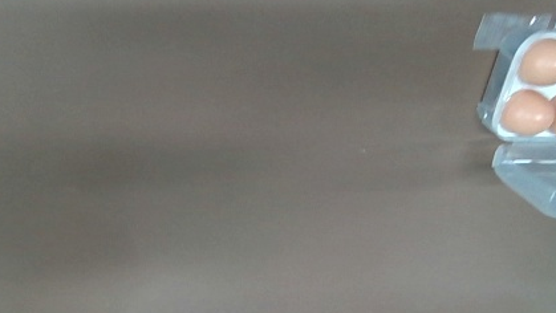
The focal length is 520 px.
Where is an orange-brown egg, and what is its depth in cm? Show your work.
Location: (528, 113)
Opposite edges: (506, 103), (550, 124)
Apparent size = sqrt((550 - 506)^2 + (124 - 103)^2) = 49 px
True size: about 4.2 cm
Distance from the camera = focal length * true size / apparent size = 520 * 4.2 / 49 = 44.6 cm
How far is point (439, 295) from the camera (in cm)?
63.3
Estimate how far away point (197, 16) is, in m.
0.423
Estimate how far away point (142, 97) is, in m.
0.453
